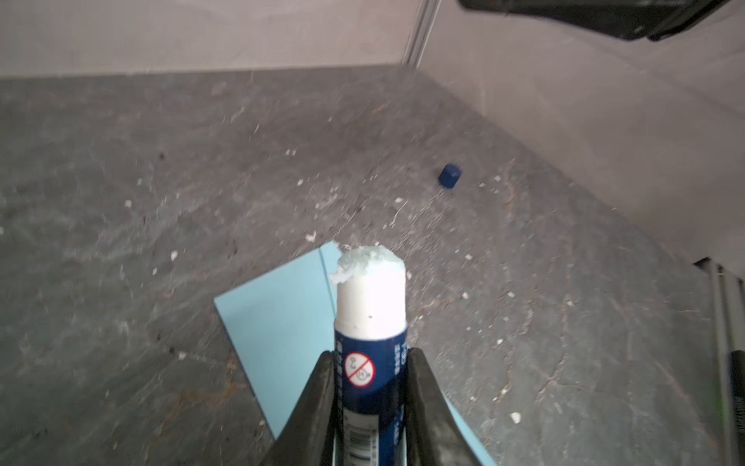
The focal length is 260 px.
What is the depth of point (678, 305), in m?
0.35
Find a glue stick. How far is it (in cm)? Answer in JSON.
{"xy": [368, 279], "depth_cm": 7.9}
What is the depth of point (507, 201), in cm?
39.7
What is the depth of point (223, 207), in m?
0.26
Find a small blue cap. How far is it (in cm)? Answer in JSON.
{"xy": [451, 172], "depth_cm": 36.4}
